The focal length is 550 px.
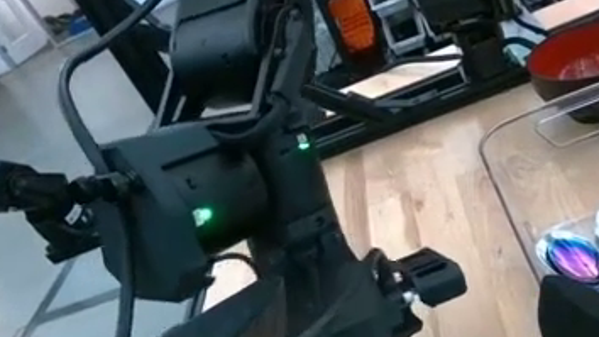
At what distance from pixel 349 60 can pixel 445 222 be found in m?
2.343

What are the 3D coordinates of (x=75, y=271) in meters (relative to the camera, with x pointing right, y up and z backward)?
(-1.006, -0.472, -2.567)

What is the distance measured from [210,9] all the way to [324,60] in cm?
259.2

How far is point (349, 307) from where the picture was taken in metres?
0.272

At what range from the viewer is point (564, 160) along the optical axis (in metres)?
0.484

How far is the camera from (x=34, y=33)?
5.796 m

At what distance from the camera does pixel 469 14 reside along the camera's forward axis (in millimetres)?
579

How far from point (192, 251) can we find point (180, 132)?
57mm

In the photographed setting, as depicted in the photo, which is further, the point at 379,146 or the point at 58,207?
the point at 58,207

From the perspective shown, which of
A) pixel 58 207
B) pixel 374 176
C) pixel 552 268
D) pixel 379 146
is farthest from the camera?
pixel 58 207

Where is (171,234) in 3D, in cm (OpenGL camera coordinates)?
(-5.5, -2.9, -24.3)

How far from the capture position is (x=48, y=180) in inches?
30.02

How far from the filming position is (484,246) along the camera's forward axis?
445mm

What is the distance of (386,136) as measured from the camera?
66.4 cm

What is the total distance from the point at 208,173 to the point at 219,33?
78mm

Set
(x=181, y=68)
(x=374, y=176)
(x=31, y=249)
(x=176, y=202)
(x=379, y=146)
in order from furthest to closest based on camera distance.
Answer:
(x=31, y=249), (x=379, y=146), (x=374, y=176), (x=181, y=68), (x=176, y=202)

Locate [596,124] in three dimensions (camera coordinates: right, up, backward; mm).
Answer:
(285, 43, -501)

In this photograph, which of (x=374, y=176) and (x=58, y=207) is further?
(x=58, y=207)

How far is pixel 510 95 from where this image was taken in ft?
2.014

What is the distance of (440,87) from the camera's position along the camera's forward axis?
0.673 m

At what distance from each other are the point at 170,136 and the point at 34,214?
574 mm

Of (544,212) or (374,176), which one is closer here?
(544,212)

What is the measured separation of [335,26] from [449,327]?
7.970ft
